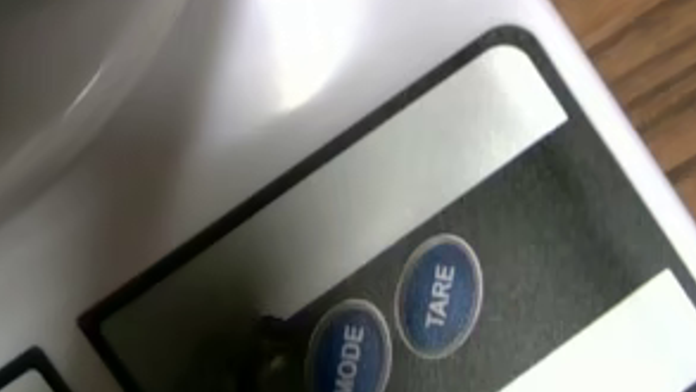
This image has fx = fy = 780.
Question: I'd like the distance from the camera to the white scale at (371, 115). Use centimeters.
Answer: 9.8

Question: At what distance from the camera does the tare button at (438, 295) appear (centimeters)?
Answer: 9.8

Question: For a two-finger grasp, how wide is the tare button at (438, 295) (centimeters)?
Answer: 1.1

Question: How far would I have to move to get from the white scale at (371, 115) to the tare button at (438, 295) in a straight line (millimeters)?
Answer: 25

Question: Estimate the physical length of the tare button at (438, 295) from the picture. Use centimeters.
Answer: 1.5

